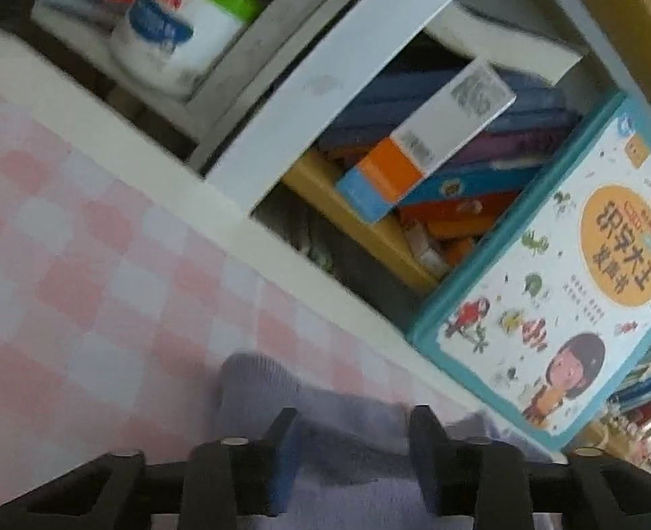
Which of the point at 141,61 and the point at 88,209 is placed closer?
the point at 88,209

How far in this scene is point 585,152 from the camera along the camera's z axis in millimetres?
363

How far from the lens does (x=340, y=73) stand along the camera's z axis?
297 millimetres

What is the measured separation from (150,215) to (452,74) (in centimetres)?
24.6

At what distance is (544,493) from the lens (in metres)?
0.083

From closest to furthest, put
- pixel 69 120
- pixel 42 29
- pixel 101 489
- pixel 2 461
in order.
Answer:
pixel 101 489 → pixel 2 461 → pixel 69 120 → pixel 42 29

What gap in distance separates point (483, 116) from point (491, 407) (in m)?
0.251

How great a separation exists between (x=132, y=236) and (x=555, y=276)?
32.9cm

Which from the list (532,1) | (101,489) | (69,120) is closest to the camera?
(101,489)

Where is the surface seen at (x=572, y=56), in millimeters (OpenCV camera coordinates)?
(185, -163, 330)

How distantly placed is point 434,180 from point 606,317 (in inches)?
8.26

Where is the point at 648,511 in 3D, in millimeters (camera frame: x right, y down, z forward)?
(54, 41, 65)

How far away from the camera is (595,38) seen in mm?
394

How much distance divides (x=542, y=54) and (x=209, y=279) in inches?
11.23

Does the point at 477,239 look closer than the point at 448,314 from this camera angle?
No

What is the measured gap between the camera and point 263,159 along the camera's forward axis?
0.326m

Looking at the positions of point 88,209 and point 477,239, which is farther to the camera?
point 477,239

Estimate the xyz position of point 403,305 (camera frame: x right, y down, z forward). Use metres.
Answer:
(0.064, 0.033, 0.411)

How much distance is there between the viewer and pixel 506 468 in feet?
0.277

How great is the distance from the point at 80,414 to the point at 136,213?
0.127 m

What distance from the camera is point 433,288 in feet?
1.302

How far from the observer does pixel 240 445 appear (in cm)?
9.7

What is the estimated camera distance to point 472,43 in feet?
1.066
